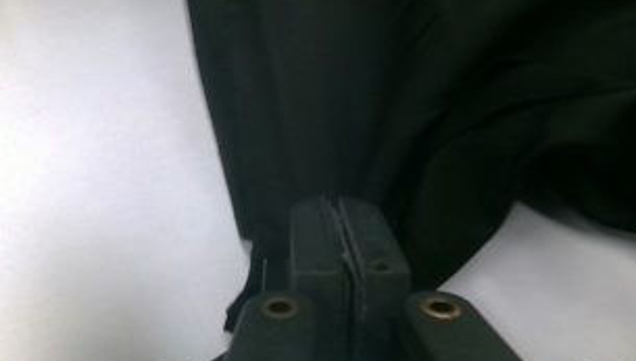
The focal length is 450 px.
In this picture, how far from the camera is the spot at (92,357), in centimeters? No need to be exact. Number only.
10
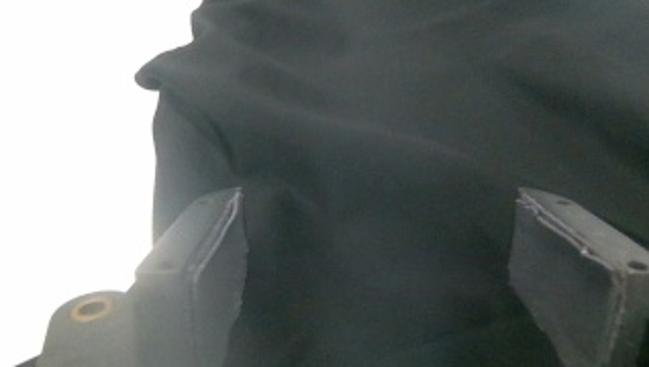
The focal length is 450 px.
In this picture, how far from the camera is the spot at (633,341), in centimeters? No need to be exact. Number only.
7
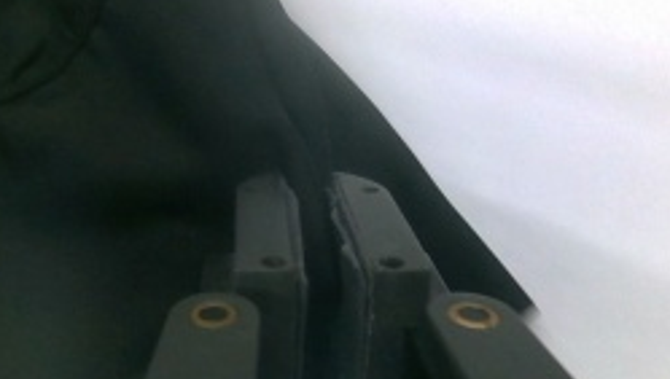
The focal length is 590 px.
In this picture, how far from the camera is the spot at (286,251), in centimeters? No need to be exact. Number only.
8
